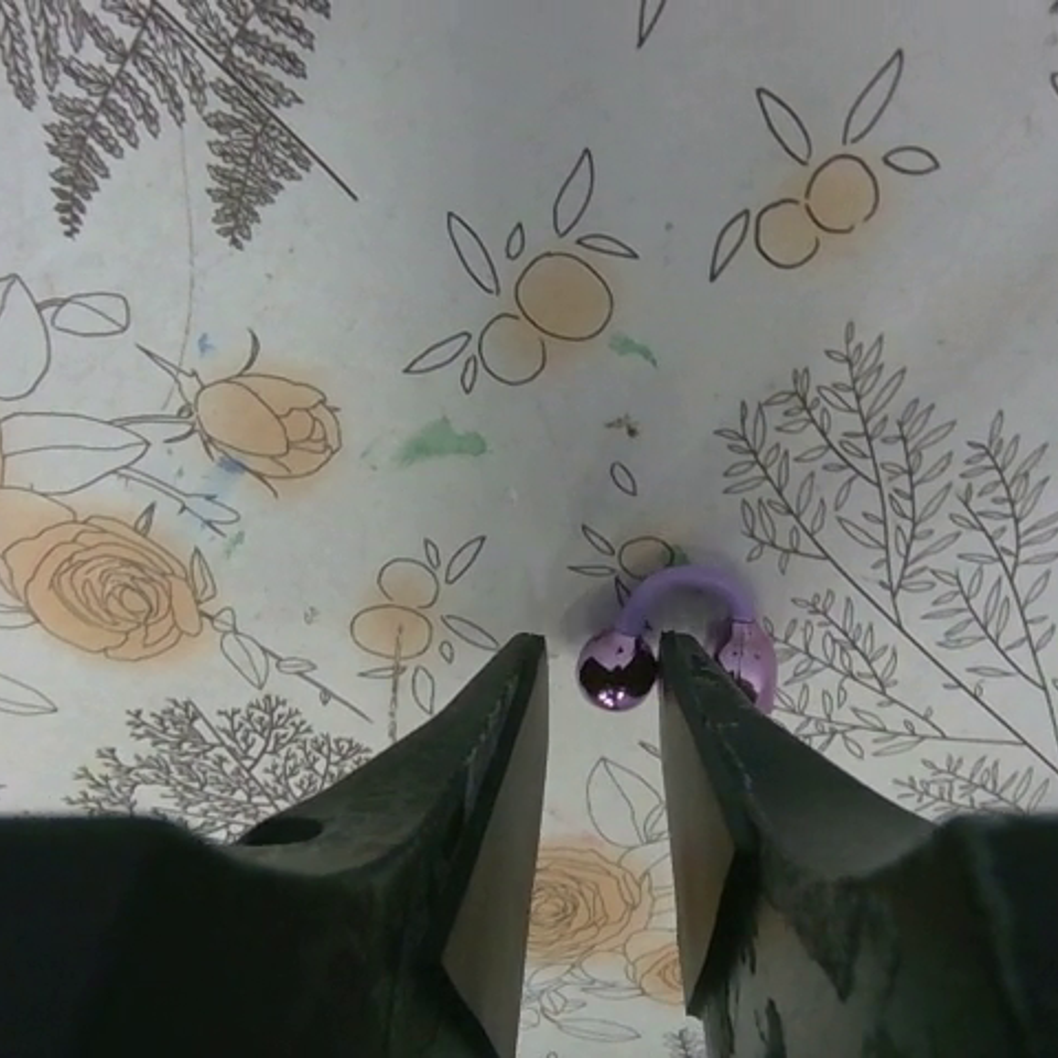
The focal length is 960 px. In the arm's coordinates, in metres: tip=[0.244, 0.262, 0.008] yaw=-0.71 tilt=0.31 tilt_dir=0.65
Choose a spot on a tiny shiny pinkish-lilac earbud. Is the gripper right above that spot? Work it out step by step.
Tiny shiny pinkish-lilac earbud: pixel (620, 671)
Spot straight below the gripper: (600, 646)
Error right in the picture: about 0.003 m
Error up in the picture: about -0.004 m
Picture right, in the arm's axes = (cos(yaw), sin(yaw)) = (cos(-0.71), sin(-0.71)) = (0.758, -0.652)
Picture up, in the arm's axes = (-sin(yaw), cos(yaw)) = (0.652, 0.758)
Move = error right * picture right + error up * picture up = 0.003 * (0.758, -0.652) + (-0.004) * (0.652, 0.758) = (0.000, -0.005) m
New position = tip + move = (0.244, 0.262) + (0.000, -0.005) = (0.244, 0.257) m
Length of the move = sqrt(0.000^2 + (-0.005)^2) = 0.005 m
Lined up (within 0.02 m)? 0.005 < 0.02, so yes
